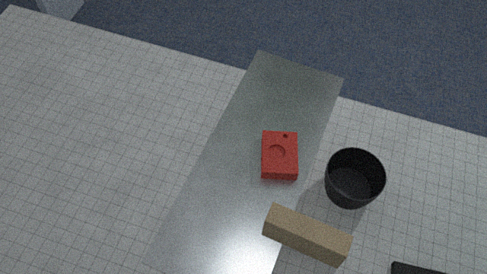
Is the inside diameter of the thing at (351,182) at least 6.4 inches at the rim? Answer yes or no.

no

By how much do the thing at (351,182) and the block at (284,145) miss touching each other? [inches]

1.8 inches

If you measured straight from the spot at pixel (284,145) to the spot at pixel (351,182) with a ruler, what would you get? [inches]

5.5 inches

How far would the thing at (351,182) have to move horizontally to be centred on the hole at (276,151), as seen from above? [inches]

5.7 inches

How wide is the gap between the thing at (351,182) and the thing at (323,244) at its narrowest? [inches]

2.4 inches

